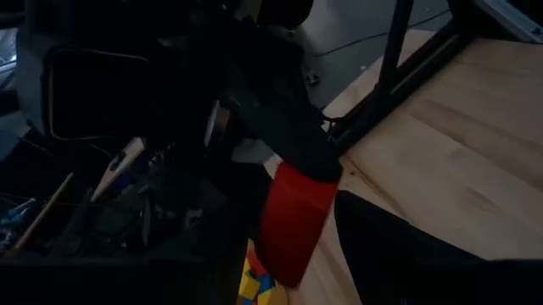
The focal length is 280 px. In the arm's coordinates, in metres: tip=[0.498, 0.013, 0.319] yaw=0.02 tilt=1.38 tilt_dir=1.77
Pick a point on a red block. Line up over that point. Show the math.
Red block: pixel (292, 221)
Going straight down, the gripper lands: below the image
Offset right in the image ≈ 0.008 m
Offset up in the image ≈ -0.025 m (as if seen from straight overhead; perspective puts the point's pixel above the landing spot)
Image right, in the arm's axes = (cos(yaw), sin(yaw)) = (cos(0.02), sin(0.02)) = (1.000, 0.020)
Image up, in the arm's axes = (-sin(yaw), cos(yaw)) = (-0.020, 1.000)
Move = offset right × image right + offset up × image up = 0.008 × (1.000, 0.020) + (-0.025) × (-0.020, 1.000) = (0.009, -0.025) m
Goal = tip + move = (0.498, 0.013) + (0.009, -0.025) = (0.507, -0.012) m
Length of the move = √(0.009² + (-0.025)²) = 0.027 m
Lined up to begin with (within 0.02 m)? 0.027 ≥ 0.02, so no
